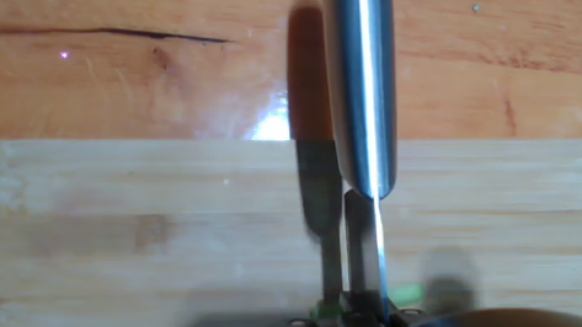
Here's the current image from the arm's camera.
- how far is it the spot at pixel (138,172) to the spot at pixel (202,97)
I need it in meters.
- 0.054 m
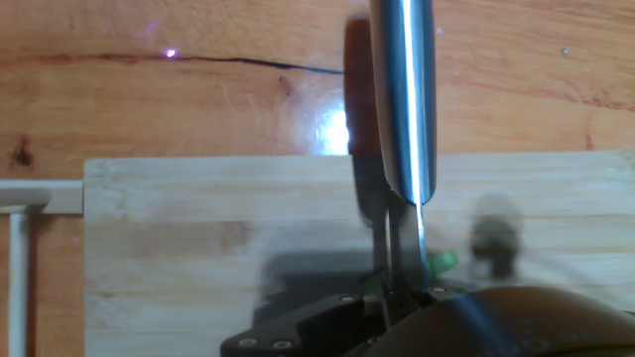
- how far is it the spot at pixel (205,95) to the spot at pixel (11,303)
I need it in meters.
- 0.166 m
